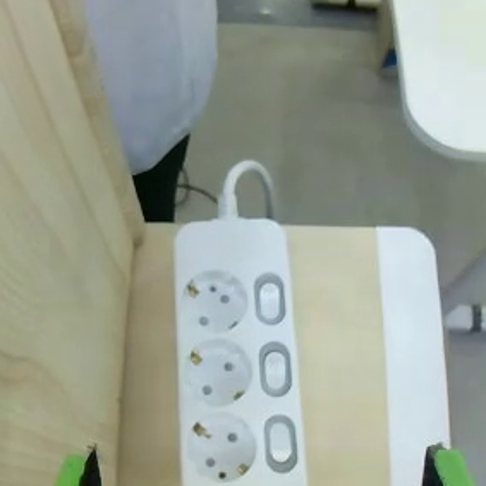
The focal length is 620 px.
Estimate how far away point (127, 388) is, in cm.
38.7
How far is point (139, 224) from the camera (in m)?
0.40
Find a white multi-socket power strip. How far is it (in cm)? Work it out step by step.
Location: (243, 447)
Opposite edges: (179, 371), (297, 366)
Size in pixels = √((297 − 179)² + (371 − 366)²) = 118 px
Actual size ≈ 6.7 cm
Distance from the camera = focal length × actual size / size in pixels = 620 × 6.7 / 118 = 35.2 cm
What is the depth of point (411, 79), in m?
0.54
